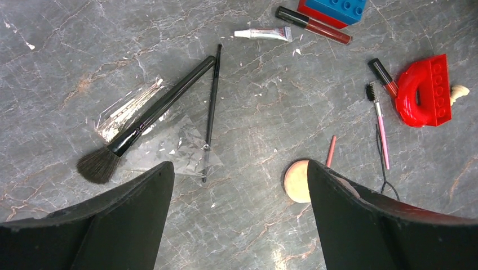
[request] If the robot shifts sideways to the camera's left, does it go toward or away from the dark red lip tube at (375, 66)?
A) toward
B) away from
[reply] B)
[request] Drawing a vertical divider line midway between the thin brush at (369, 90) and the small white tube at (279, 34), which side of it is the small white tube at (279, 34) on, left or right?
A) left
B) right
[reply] A)
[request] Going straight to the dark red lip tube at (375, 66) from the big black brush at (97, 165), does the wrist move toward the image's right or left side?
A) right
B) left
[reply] A)
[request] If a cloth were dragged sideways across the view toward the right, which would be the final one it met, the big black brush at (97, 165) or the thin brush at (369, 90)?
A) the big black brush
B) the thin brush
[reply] B)
